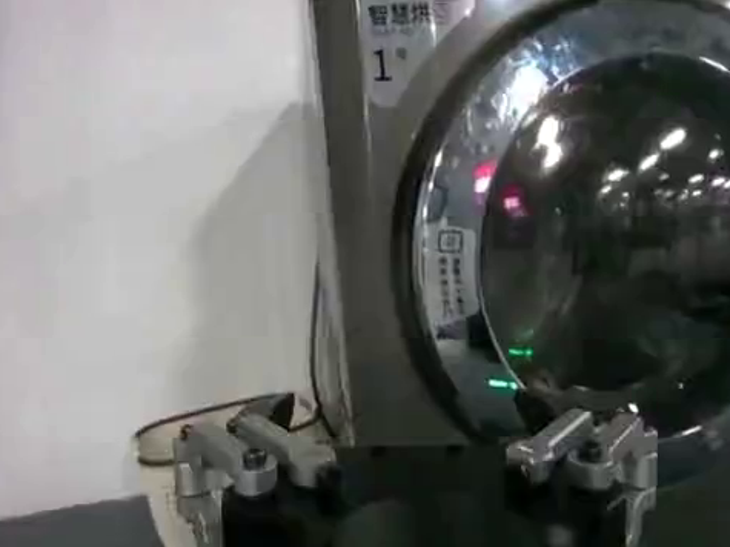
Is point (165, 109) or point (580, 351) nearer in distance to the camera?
point (580, 351)

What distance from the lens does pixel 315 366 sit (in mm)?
1322

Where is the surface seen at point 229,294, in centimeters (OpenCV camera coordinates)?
(-34.5, 5.4, 132.0)

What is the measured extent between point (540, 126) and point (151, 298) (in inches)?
41.82

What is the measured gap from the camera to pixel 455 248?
1.674 feet

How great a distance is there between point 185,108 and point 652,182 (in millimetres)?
1114

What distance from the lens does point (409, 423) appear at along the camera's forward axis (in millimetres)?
588

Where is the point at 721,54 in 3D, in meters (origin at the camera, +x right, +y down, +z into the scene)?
(0.386, -0.237, 0.533)

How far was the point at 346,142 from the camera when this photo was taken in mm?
558

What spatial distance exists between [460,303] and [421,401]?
0.465 ft

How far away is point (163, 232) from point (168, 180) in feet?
0.434

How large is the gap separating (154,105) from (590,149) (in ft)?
3.603

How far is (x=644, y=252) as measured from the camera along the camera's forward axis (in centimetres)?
61.4

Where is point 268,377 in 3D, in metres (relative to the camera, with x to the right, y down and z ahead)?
(-0.250, 0.270, 1.328)

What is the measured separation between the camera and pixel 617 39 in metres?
0.516

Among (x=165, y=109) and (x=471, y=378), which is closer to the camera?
(x=471, y=378)

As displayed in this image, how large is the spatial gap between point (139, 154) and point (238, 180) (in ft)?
0.817

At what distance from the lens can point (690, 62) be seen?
53.7 cm

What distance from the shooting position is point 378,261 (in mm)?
568

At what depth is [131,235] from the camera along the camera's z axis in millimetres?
1292
